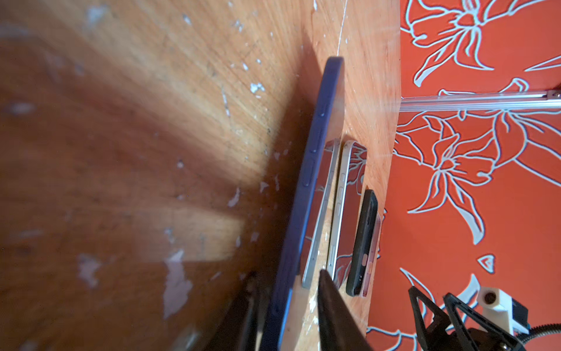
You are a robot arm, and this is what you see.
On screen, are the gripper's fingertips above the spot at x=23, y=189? No
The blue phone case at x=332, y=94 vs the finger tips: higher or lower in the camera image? Higher
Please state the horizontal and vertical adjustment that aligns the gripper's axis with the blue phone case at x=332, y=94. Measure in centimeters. 2.3 cm right; 7.6 cm up
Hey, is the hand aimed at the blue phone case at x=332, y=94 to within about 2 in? No
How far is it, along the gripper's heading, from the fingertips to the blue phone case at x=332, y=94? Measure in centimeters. 3.8 cm
